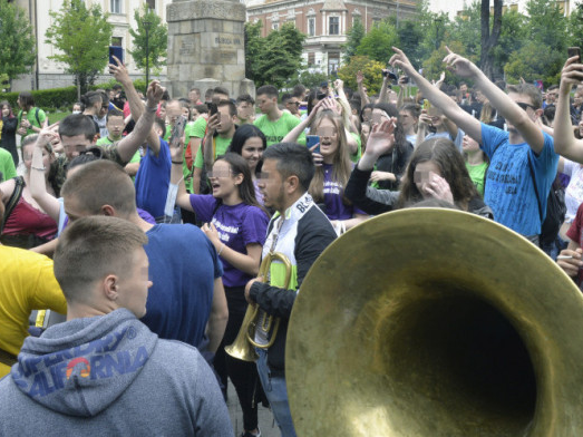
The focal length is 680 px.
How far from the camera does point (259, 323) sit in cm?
331

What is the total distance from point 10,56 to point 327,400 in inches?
1850

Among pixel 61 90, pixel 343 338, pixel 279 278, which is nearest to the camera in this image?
pixel 343 338

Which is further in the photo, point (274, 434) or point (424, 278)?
point (274, 434)

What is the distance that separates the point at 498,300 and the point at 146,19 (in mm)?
50984

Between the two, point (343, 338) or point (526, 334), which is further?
point (343, 338)

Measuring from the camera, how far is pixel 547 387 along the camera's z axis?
1.86 m

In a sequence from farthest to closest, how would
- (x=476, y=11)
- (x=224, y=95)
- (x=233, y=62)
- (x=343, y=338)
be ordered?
(x=476, y=11), (x=233, y=62), (x=224, y=95), (x=343, y=338)

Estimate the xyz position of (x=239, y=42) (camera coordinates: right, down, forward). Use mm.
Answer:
(-1405, -4707, 18222)

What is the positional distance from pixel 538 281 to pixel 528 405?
2.13ft

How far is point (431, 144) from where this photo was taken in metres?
3.62

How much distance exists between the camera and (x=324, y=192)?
4734 mm

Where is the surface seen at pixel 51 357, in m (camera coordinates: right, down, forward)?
(-0.60, 0.35, 1.71)

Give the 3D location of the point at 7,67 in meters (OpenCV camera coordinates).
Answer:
(-17.83, -9.48, 42.67)

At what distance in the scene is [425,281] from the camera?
209 centimetres

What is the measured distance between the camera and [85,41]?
43.4 metres

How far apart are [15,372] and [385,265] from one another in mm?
1088

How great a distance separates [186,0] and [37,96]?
79.7 ft

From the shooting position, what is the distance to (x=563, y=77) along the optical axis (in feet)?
11.6

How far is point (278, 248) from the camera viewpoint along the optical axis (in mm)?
3307

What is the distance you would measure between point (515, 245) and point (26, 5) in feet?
192

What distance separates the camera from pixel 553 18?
47549mm

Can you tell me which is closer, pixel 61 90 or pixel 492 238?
pixel 492 238
